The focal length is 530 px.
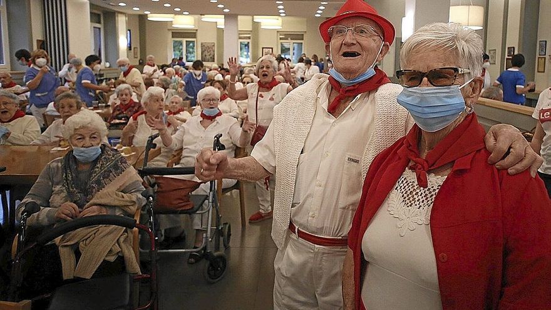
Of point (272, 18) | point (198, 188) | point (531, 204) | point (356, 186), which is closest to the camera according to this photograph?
point (531, 204)

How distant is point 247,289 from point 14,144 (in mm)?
2718

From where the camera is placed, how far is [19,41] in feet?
42.7

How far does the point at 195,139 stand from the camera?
465 centimetres

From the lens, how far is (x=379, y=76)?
1.83 m

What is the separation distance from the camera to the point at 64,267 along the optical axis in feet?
9.16

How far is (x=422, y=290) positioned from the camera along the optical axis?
1.37 meters

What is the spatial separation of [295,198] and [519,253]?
2.72ft

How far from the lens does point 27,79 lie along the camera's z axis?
9156 mm

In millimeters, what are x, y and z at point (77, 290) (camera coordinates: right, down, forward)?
(-908, 622, 2426)

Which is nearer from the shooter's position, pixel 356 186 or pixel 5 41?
pixel 356 186

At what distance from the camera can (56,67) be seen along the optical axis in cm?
1483

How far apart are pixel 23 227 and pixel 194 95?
824cm

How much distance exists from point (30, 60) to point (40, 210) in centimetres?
714

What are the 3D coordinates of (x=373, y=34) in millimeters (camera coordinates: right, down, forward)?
(334, -412, 1806)

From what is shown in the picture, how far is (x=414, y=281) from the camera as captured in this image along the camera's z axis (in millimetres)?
1379

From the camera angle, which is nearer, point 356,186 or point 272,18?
point 356,186

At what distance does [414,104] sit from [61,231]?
1693 millimetres

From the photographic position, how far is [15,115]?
16.4ft

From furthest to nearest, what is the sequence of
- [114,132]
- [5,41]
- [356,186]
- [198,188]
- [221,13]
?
[221,13]
[5,41]
[114,132]
[198,188]
[356,186]

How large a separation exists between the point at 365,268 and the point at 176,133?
342 cm

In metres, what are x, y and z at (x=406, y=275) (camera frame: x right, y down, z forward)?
(0.34, 0.32, 1.39)

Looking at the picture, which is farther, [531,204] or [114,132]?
[114,132]
